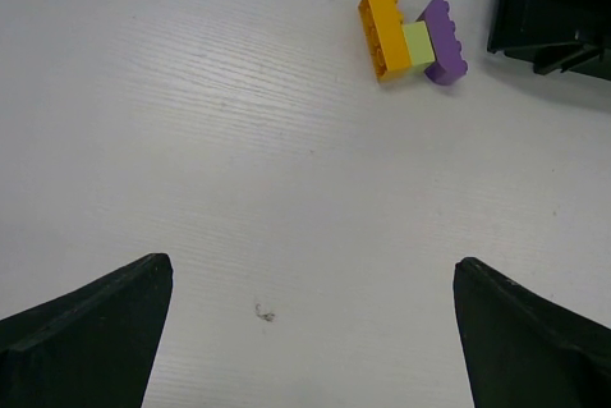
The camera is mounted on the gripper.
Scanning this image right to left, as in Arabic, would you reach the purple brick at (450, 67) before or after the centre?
before

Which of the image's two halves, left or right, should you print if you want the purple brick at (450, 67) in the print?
right

